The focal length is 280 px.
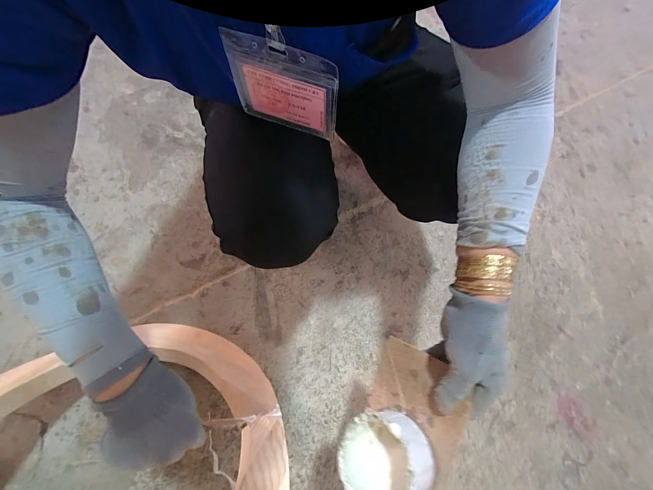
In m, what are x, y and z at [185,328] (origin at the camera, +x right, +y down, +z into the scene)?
(-0.255, 0.151, 0.515)

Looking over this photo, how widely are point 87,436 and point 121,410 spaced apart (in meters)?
0.366

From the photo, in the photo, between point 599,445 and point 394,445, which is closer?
point 394,445

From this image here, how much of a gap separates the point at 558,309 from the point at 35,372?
3.043 feet

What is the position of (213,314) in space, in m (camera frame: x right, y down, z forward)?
(-0.222, 0.138, 0.558)

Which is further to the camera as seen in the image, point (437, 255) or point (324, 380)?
point (437, 255)

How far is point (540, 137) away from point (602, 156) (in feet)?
2.315

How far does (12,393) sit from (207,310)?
0.271 meters

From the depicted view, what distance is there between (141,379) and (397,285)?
46.2cm

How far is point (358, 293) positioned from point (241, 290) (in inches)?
9.50

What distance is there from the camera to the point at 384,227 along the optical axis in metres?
0.640

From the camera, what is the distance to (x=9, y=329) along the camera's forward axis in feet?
1.829

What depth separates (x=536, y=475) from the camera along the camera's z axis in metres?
0.491

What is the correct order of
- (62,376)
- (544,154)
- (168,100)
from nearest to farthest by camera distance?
(544,154) → (62,376) → (168,100)

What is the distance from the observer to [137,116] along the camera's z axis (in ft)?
2.485

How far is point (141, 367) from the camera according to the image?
0.272 metres

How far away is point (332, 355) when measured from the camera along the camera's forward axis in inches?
21.44

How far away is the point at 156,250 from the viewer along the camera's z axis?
611 mm

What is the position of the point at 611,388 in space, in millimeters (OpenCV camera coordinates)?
(540, 273, 538)

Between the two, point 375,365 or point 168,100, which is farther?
point 168,100

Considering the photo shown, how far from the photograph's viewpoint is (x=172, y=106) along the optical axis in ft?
2.576

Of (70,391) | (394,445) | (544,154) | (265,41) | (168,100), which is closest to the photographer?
(265,41)

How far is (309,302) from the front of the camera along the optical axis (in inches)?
22.68
